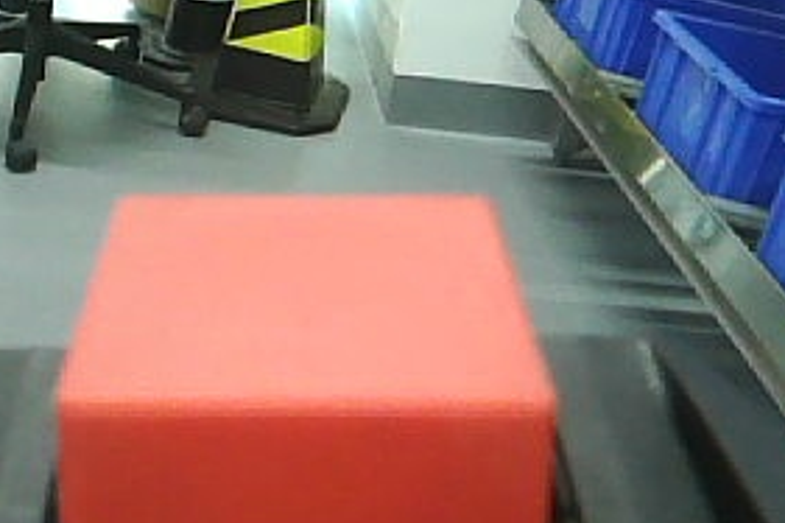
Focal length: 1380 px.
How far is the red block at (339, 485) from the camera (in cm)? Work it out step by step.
Real size ≈ 3.0 cm
Edge pixels: (60, 485), (548, 485)
Apparent size = 548 - 60 = 488 px
Distance from the camera = focal length × real size / apparent size = 1380 × 3.0 / 488 = 8.5 cm
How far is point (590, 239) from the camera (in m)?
2.46
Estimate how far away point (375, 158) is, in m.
2.69
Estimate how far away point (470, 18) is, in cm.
280.4
